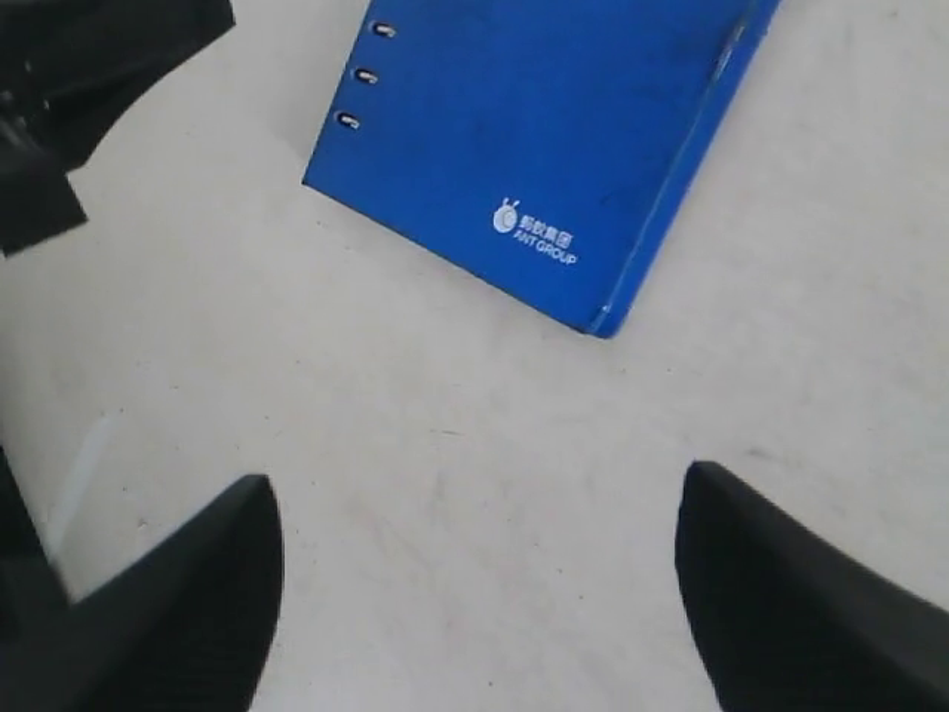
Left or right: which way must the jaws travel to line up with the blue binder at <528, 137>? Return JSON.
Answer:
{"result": "right"}
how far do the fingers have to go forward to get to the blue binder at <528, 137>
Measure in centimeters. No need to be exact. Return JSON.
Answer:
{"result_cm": 14}
